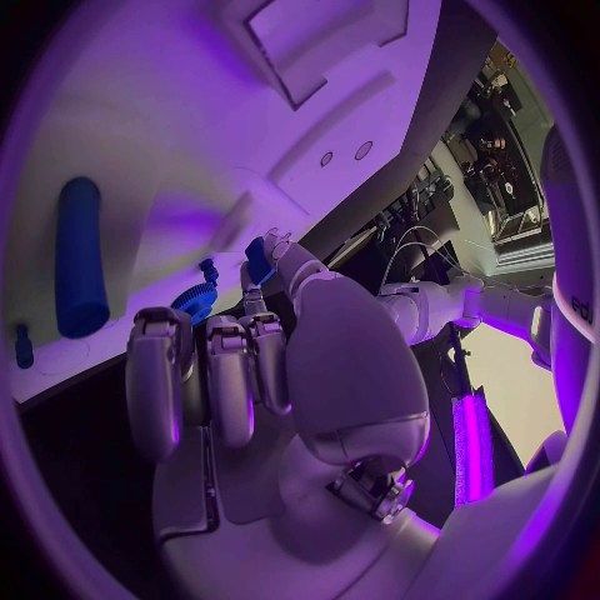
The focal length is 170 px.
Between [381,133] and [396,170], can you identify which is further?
[396,170]

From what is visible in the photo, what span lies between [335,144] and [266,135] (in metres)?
0.058

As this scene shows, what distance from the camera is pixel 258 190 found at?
11.2 cm

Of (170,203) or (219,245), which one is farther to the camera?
(219,245)

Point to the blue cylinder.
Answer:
(80,256)

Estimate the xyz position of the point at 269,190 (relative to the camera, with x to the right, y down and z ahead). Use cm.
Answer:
(-2.0, -6.9, 11.9)

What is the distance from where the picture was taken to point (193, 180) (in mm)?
71

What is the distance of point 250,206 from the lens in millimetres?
113

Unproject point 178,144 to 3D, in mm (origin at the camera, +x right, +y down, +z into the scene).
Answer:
(-51, -54, 50)

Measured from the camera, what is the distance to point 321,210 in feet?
0.676

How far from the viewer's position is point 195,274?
0.485 ft

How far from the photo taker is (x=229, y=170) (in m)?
0.083

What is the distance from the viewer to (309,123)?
0.085 meters

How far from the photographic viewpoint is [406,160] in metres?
0.254

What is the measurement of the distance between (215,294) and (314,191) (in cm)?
14.7

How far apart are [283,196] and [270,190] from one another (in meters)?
0.019

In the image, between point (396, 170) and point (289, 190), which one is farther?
point (396, 170)

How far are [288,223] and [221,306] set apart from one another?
0.191m
